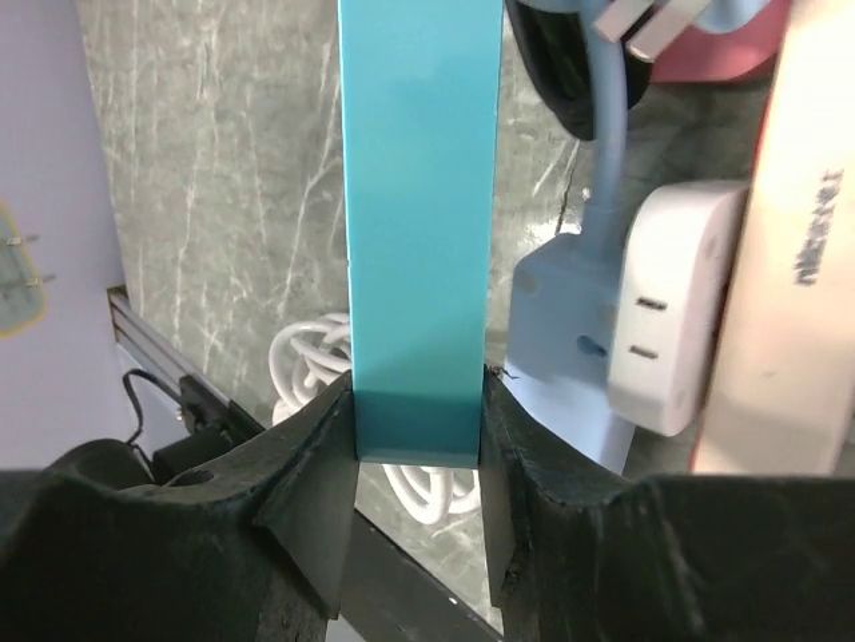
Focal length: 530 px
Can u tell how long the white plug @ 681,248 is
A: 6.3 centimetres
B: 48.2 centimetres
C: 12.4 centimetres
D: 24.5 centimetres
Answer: A
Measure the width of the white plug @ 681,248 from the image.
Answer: 2.7 centimetres
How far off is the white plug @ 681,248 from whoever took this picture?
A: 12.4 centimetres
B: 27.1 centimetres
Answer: A
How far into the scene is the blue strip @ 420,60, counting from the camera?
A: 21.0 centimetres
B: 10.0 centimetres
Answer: B
